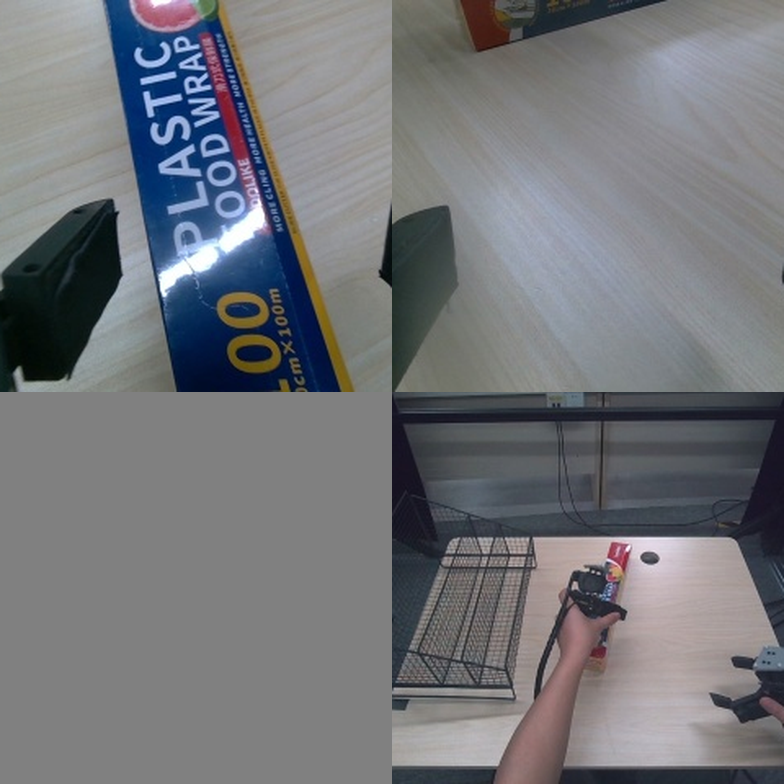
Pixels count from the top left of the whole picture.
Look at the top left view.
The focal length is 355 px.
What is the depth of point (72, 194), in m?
0.167
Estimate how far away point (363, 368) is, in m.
0.154
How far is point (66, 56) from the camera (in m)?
0.193
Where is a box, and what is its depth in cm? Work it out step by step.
Pixel: (222, 205)
Opposite edges: (143, 212), (283, 184)
Size in pixels = sqrt((283 - 143)^2 + (212 - 184)^2) = 143 px
Physical size ≈ 4.7 cm
Depth = focal length * physical size / size in pixels = 355 * 4.7 / 143 = 11.7 cm
